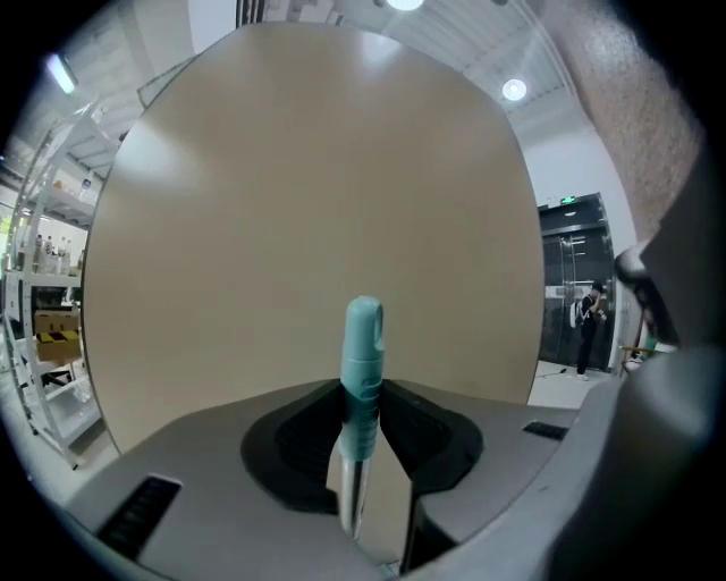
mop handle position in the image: (363, 340)
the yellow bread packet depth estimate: yellow bread packet not visible
